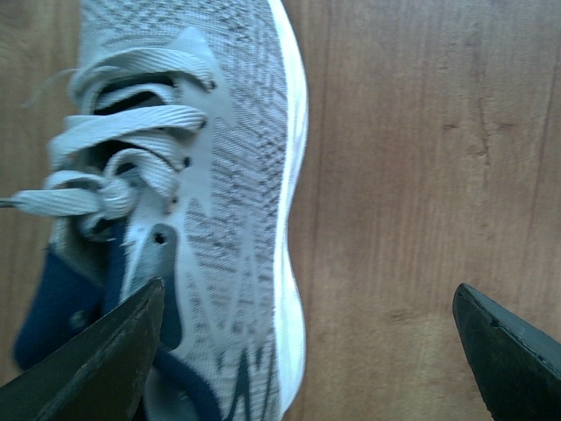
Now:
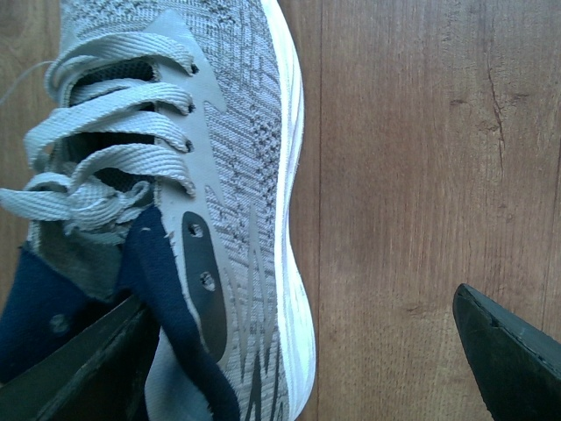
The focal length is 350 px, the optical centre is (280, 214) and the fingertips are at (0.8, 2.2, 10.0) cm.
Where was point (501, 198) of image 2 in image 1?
[484, 217]
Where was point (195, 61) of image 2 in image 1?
[215, 78]
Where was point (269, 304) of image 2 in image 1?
[262, 307]
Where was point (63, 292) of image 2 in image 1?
[83, 291]
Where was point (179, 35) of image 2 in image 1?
[200, 52]
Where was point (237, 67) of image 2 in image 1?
[252, 84]
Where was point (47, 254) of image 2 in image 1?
[70, 256]
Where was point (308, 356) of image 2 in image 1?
[298, 356]
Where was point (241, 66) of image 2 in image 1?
[255, 83]
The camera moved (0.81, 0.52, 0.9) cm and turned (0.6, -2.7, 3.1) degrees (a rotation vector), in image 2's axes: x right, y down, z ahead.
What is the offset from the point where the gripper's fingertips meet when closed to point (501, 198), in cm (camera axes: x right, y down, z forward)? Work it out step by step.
In image 1: (484, 217)
Lens distortion: small
Corrected for the turn = (484, 217) rotated by (-0.6, 2.7, -3.1) degrees = (507, 209)
Parallax in y = 209 - 198 = 11 px
Pixels from centre = 209 - 214 = -5 px
Depth = (focal length * move down - pixels from centre * move ahead) / parallax = (350 * 0.52 - (-5) * 0.9) / 11 = (182 - (-4.5)) / 11 = 186.5 / 11 = 17.0 cm
Right of the camera = (x - centre x) * depth / focal length = (501 - 280) * 17.0 / 350 = 10.7 cm
Down from the camera = (y - centre y) * depth / focal length = (198 - 214) * 17.0 / 350 = -0.8 cm
From the fingertips = (right, down, depth) - fingertips = (10.7, -0.8, 17.0) - (0.8, 2.2, 10.0) = (9.9, -3.0, 7.0) cm
Is that point where the fingertips would close? no
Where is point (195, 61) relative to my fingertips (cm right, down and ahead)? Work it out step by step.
In image 1: (215, 78)
Lens distortion: small
Corrected for the turn = (215, 78) rotated by (-0.6, 2.7, -3.1) degrees = (225, 86)
Parallax in x = 225 - 195 = 30 px
Pixels from centre = 225 - 280 = -55 px
Depth = (focal length * move right - pixels from centre * move ahead) / parallax = (350 * 0.81 - (-55) * 0.9) / 30 = (283.5 - (-49.5)) / 30 = 333 / 30 = 11.1 cm
Right of the camera = (x - centre x) * depth / focal length = (195 - 280) * 11.1 / 350 = -2.7 cm
Down from the camera = (y - centre y) * depth / focal length = (61 - 214) * 11.1 / 350 = -4.9 cm
From the fingertips = (right, down, depth) - fingertips = (-2.7, -4.9, 11.1) - (0.8, 2.2, 10.0) = (-3.5, -7.1, 1.1) cm
Is that point where the fingertips would close? no
